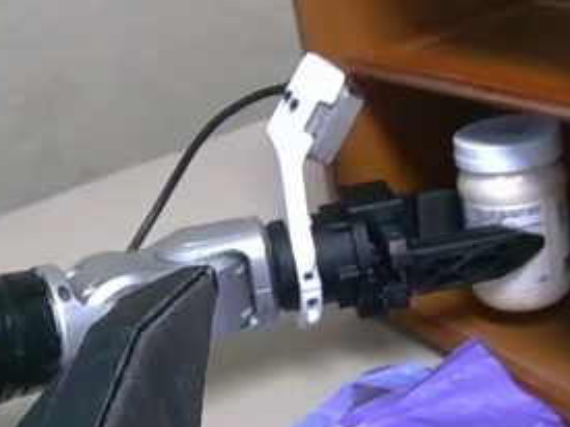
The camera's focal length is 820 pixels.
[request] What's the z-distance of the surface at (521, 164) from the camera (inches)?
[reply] 15.7 in
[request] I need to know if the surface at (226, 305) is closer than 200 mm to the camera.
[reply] no
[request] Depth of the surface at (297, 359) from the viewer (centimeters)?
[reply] 47.3 cm
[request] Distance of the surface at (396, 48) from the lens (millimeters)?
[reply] 487 mm
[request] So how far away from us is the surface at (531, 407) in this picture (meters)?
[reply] 0.319 m
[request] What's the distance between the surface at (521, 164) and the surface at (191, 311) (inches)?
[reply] 12.8 in
